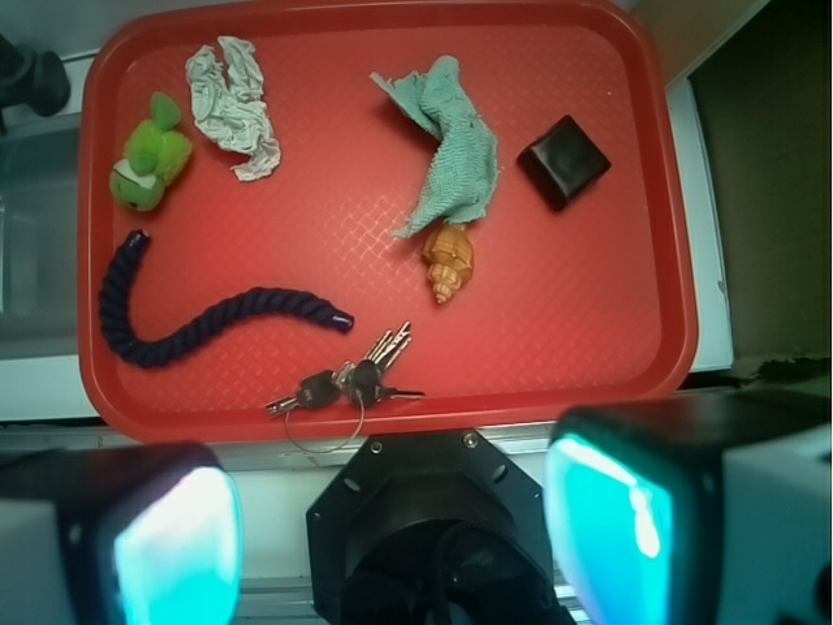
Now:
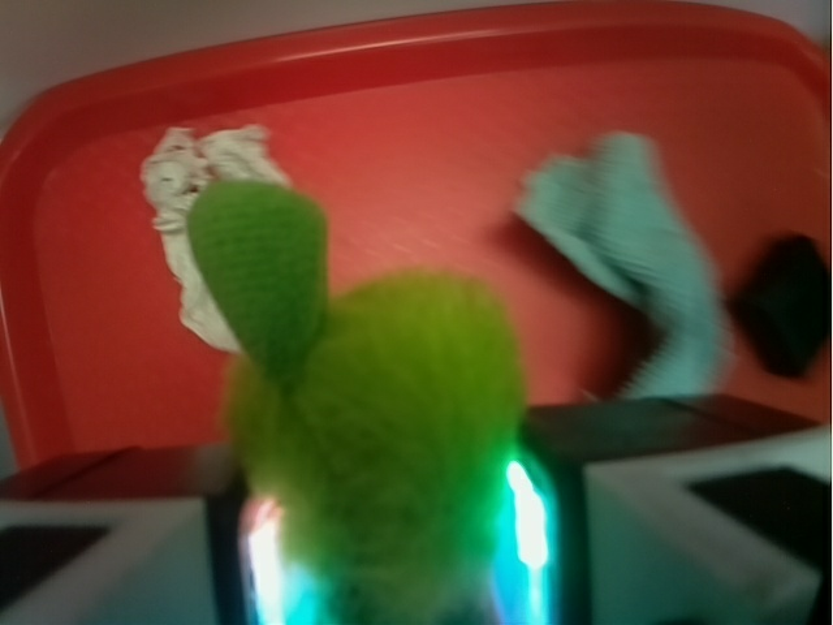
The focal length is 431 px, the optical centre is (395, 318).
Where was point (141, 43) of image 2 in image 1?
out of view
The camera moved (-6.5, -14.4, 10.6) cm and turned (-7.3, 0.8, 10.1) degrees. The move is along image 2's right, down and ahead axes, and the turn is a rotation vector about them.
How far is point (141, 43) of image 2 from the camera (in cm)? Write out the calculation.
In image 1: out of view, so can't triangulate
Depth by eye ≈ 15.0 cm
